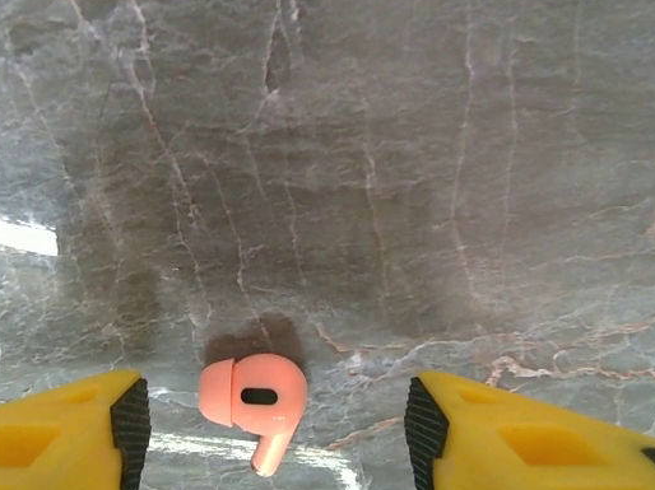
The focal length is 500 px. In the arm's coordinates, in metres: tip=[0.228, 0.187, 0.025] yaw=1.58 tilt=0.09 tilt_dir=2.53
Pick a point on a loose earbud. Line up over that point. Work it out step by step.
Loose earbud: at (252, 395)
Going straight down, the gripper lands at: (278, 389)
Gap right in the image ≈ -0.004 m
Gap up in the image ≈ -0.001 m
Image right, in the arm's axes = (cos(yaw), sin(yaw)) = (cos(1.58), sin(1.58)) = (-0.009, 1.000)
Image up, in the arm's axes = (-sin(yaw), cos(yaw)) = (-1.000, -0.009)
Move = gap right * image right + gap up * image up = -0.004 * (-0.009, 1.000) + (-0.001) * (-1.000, -0.009) = (0.001, -0.004) m
New position = tip + move = (0.228, 0.187) + (0.001, -0.004) = (0.229, 0.183) m
Distance to move = sqrt(0.001^2 + (-0.004)^2) = 0.004 m
Lined up before moving (within 0.02 m)? 0.004 < 0.02, so yes
